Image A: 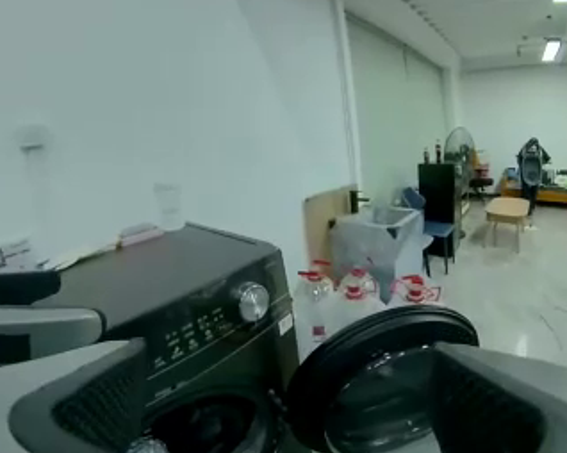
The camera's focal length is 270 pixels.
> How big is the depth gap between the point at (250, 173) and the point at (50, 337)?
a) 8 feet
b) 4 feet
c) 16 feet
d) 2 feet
b
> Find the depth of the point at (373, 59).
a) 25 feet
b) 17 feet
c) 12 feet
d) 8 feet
d
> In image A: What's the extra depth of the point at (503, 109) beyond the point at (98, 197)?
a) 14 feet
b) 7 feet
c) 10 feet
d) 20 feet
c
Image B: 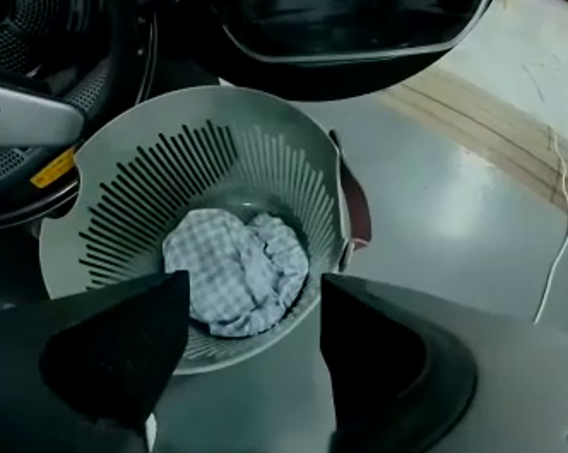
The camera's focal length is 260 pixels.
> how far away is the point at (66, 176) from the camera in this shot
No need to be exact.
1 foot
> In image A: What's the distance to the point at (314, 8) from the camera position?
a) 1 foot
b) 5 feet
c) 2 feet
b
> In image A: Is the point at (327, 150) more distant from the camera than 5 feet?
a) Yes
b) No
a
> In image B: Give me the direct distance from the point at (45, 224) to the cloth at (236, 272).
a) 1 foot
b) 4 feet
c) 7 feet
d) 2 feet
a
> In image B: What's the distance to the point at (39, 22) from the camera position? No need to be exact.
1 foot
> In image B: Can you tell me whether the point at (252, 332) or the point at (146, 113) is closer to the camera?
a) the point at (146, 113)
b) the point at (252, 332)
a
